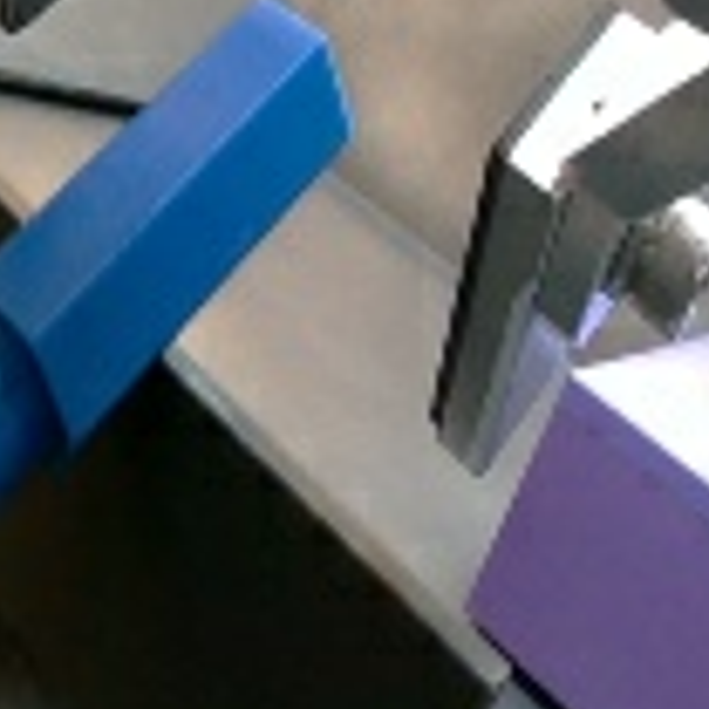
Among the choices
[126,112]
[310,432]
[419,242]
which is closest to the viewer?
[310,432]

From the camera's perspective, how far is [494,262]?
10.9 cm

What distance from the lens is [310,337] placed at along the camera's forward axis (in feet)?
1.205

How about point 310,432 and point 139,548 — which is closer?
point 139,548

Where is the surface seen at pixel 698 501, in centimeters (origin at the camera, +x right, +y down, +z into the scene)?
(7.0, 2.3, 23.4)

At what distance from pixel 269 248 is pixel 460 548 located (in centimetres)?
15.8

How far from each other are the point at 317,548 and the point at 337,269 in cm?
32.9

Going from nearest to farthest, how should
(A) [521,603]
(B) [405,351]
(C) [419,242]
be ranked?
(A) [521,603] → (B) [405,351] → (C) [419,242]

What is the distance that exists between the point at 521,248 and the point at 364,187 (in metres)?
0.484

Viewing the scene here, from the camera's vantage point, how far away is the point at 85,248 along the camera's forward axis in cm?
12.3

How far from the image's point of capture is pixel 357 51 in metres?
0.596

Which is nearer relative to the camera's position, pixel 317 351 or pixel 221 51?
pixel 221 51

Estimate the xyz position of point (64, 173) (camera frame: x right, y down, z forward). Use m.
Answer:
(-0.100, -0.047, 0.360)

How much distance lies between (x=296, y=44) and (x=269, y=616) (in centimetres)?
5.7

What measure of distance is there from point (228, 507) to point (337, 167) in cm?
46.5

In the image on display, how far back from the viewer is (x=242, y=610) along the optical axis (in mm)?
137

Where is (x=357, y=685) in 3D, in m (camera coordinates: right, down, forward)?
(0.000, 0.030, 0.130)

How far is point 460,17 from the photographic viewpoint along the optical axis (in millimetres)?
578

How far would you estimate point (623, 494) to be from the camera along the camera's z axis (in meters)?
0.240

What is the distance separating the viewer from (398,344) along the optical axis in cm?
41.7

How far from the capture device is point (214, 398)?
14.2 cm

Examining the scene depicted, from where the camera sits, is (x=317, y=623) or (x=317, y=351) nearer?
(x=317, y=623)

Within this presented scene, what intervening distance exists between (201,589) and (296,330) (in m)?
0.226
